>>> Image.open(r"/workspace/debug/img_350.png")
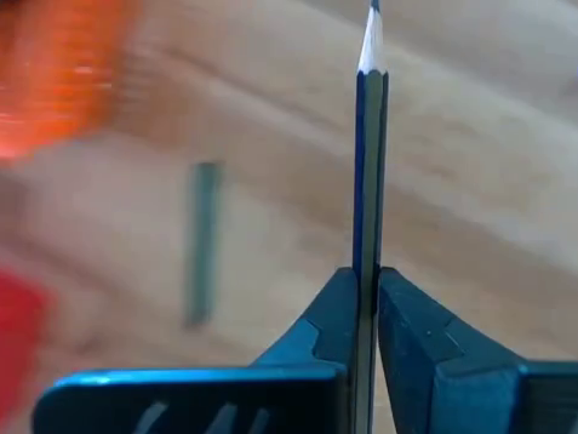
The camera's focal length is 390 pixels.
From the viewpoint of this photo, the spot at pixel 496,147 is 17.1 centimetres away.
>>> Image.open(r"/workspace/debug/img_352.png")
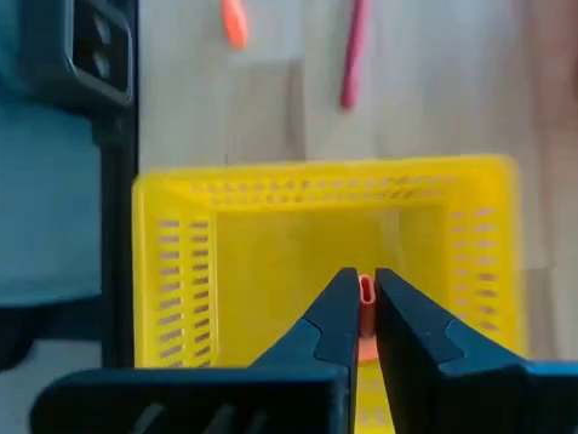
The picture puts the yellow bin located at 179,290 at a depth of 18.6 centimetres.
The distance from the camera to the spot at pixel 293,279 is 20.9 centimetres.
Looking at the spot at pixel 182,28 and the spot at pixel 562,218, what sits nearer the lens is the spot at pixel 562,218.
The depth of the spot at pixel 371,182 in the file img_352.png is 16.9 centimetres.
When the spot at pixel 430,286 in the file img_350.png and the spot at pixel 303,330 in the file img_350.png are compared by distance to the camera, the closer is the spot at pixel 303,330 in the file img_350.png.
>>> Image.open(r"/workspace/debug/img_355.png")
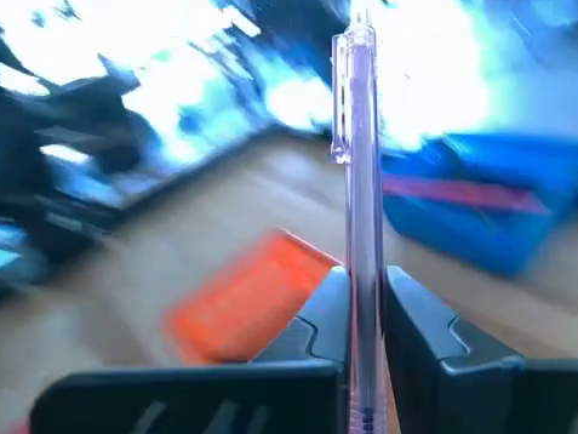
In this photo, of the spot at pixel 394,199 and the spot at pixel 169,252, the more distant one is the spot at pixel 169,252.
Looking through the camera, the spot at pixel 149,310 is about 41.6 centimetres away.
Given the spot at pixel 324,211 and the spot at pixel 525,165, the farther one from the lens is the spot at pixel 324,211.
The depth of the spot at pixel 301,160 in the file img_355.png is 58.8 centimetres.
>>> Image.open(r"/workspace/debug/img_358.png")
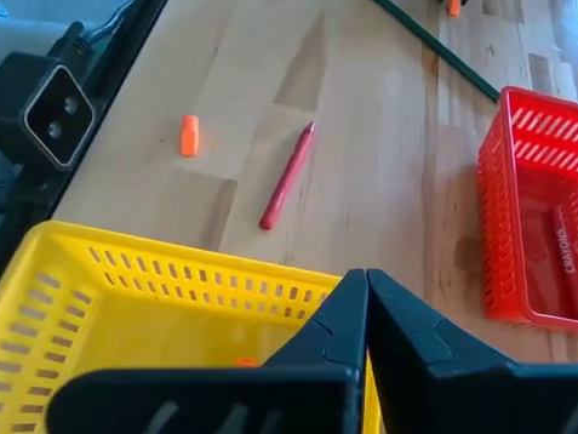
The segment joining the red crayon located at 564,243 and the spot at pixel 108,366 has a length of 28.6 centimetres.
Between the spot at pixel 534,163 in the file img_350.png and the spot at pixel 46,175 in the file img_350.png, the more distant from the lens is the spot at pixel 46,175 in the file img_350.png.
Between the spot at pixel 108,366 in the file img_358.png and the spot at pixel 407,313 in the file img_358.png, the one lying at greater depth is the spot at pixel 108,366 in the file img_358.png.
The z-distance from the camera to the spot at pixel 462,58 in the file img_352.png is 20.3 centimetres.
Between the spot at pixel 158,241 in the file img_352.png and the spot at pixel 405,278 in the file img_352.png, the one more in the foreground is the spot at pixel 158,241 in the file img_352.png.
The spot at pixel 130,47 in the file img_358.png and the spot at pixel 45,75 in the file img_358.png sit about 9.8 centimetres from each other.
